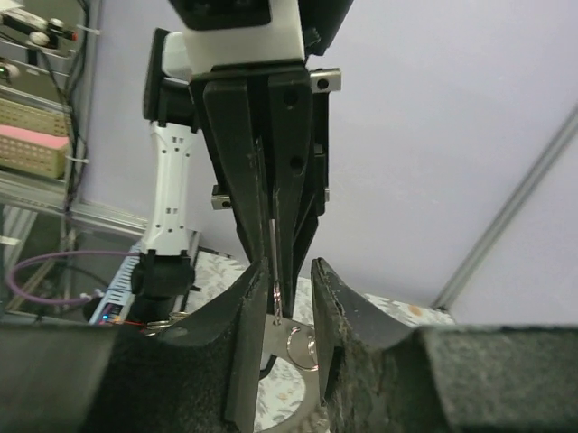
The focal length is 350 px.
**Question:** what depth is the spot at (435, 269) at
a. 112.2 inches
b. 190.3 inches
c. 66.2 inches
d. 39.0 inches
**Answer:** d. 39.0 inches

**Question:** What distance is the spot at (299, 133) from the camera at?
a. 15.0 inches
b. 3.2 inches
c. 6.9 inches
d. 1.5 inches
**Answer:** c. 6.9 inches

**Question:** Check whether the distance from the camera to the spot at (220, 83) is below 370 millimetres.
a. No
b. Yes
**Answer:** b. Yes

